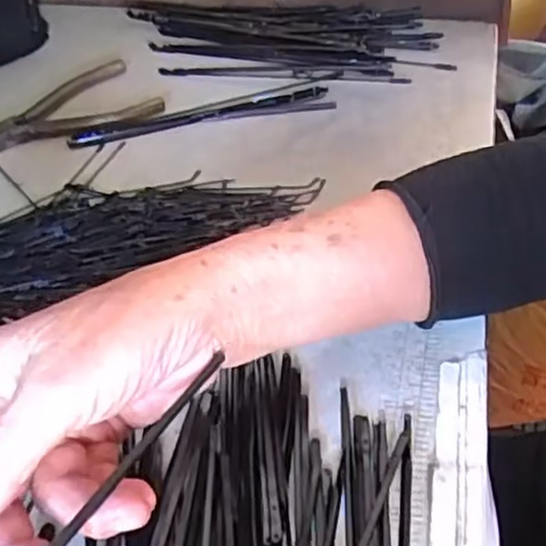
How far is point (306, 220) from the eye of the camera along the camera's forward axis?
11.73 inches

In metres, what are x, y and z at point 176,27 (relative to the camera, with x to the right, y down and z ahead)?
(-0.084, -0.213, 0.585)

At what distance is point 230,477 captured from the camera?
0.995 ft

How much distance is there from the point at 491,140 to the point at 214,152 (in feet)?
0.640

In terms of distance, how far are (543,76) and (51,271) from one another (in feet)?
2.094

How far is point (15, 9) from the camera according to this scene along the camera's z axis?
546 millimetres

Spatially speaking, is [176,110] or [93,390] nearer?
[93,390]

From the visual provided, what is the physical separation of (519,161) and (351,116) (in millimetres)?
174

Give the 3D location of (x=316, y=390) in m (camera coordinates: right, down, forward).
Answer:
(0.021, 0.053, 0.330)

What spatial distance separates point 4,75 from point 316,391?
0.414 metres

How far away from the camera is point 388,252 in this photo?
29.8 centimetres

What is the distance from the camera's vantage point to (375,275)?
0.978 ft

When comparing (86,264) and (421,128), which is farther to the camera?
(421,128)

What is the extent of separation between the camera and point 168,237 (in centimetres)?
40.6

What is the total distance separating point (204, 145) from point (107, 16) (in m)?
0.243

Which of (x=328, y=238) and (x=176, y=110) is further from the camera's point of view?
(x=176, y=110)

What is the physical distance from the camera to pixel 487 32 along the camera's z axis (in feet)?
1.821

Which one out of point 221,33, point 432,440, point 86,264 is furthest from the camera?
point 221,33

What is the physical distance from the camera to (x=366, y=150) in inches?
17.98

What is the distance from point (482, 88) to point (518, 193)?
8.05 inches

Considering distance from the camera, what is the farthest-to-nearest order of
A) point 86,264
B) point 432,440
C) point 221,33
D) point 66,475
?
point 221,33 → point 86,264 → point 432,440 → point 66,475

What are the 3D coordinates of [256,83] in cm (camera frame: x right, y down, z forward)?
(-1.3, -14.8, 52.0)

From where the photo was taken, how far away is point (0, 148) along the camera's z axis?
49.4cm
